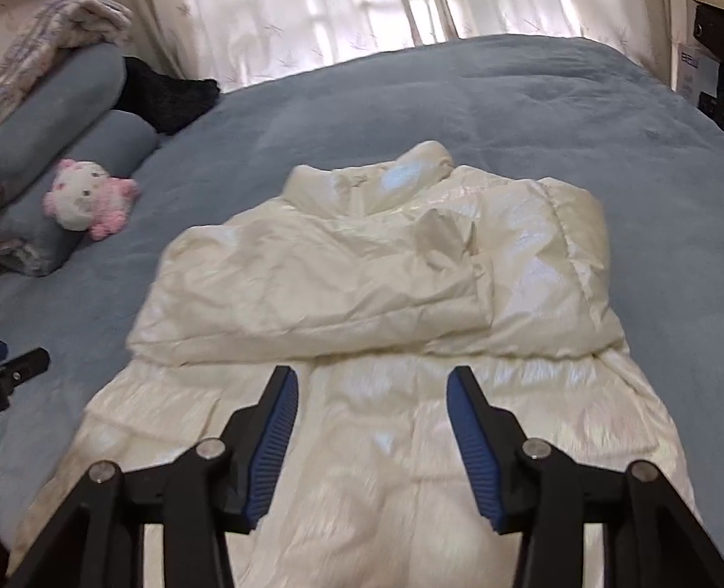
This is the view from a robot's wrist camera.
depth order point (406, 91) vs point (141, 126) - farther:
point (141, 126)
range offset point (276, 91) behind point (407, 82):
24.0 cm
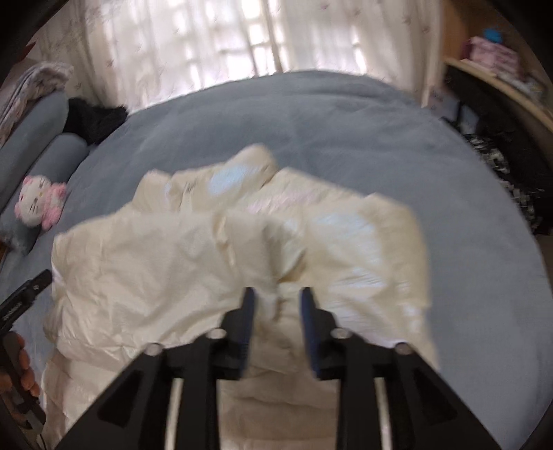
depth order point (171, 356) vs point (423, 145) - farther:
point (423, 145)
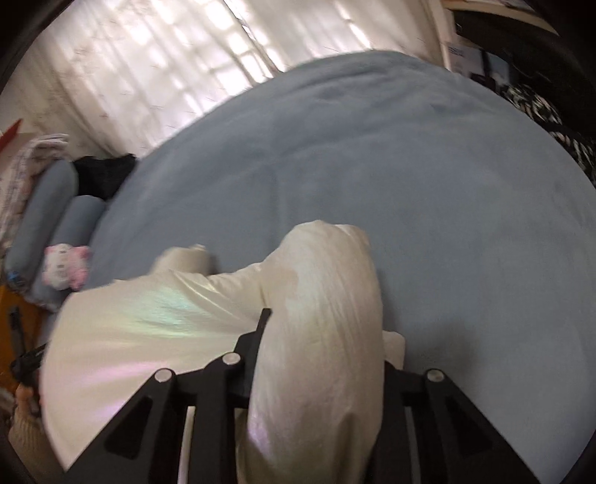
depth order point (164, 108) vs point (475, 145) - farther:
point (164, 108)
